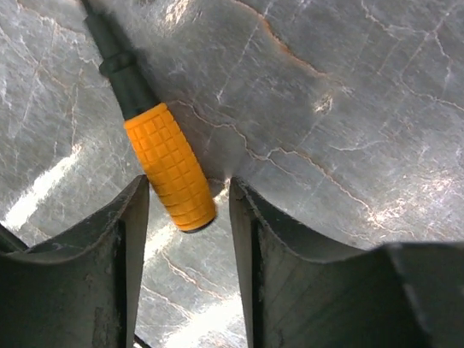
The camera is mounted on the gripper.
Input: How wide is the orange screwdriver handle seen at 171,166 where the fingers would close on it in centimetres? No need to be exact. Don't use digits.
Output: Two centimetres
Input: I'm curious how long the orange screwdriver handle seen at 171,166 is. Measure in centimetres. No need to be exact. Don't use digits.
Output: Six centimetres
Input: what depth is the orange screwdriver handle seen at 171,166 at
Measure in centimetres. No need to be exact. Don't use digits.
Output: Fourteen centimetres
